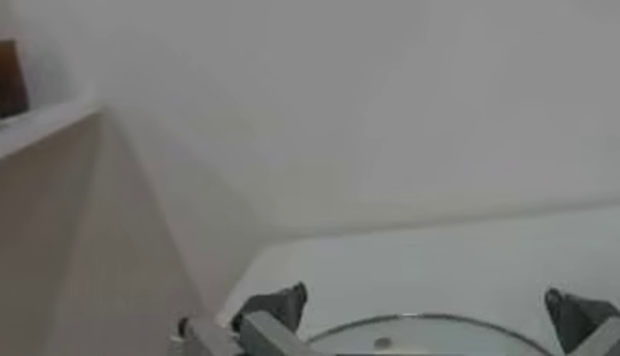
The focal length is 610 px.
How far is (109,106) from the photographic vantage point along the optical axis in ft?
2.476

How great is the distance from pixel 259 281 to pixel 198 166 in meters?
0.170

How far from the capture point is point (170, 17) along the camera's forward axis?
692mm

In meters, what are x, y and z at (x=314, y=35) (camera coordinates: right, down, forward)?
(0.006, -0.153, 0.654)

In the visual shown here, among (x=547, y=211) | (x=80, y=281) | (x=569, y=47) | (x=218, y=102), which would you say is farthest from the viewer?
(x=80, y=281)

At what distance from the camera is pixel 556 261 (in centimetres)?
55.6

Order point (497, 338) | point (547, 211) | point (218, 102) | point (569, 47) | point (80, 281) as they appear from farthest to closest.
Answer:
point (80, 281), point (218, 102), point (547, 211), point (569, 47), point (497, 338)

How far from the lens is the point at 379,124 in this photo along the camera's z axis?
0.670 metres

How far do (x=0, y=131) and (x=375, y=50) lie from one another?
392mm

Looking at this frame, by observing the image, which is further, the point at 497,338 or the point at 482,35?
the point at 482,35

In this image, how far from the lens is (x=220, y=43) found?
687 millimetres

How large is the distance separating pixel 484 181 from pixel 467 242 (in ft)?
0.255

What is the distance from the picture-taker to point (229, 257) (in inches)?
31.15

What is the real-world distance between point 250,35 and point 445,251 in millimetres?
314

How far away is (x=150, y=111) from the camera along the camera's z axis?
74.3 centimetres

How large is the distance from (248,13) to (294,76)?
0.083 metres

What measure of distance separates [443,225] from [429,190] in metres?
0.043

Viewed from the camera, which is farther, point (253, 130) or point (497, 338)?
point (253, 130)

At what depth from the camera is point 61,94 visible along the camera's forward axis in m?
0.765

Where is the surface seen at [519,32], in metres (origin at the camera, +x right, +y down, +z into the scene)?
(0.214, -0.149, 0.591)

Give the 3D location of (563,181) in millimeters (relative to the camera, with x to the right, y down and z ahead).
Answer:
(279, 5, 635)

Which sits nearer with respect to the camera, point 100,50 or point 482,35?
point 482,35

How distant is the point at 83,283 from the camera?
0.867 meters
